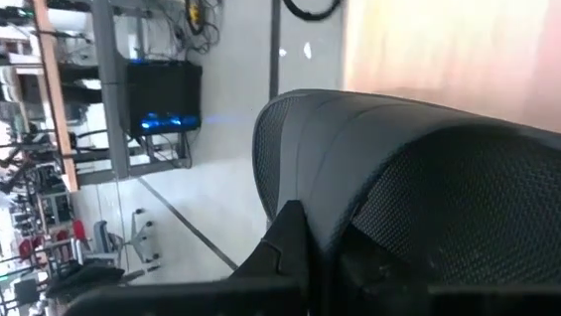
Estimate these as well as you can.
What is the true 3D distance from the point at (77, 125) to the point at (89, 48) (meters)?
0.770 meters
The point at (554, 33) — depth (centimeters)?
11.0 centimeters
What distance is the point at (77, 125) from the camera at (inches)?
109.9 inches
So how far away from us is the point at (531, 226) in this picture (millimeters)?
115 millimeters
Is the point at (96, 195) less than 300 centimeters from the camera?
nope
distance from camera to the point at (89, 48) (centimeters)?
235.3 centimeters
